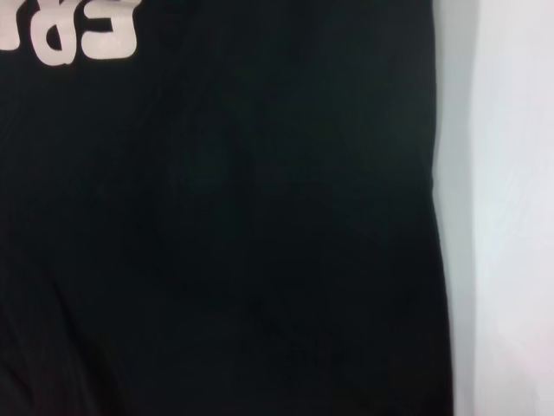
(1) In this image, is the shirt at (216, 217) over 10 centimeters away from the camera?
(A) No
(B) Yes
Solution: (B)
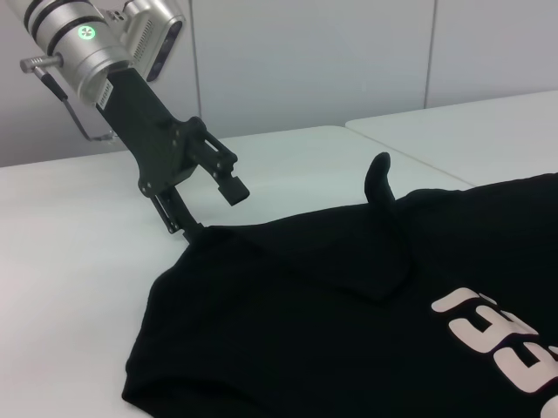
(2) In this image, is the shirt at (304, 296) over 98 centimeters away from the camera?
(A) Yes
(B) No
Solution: (B)
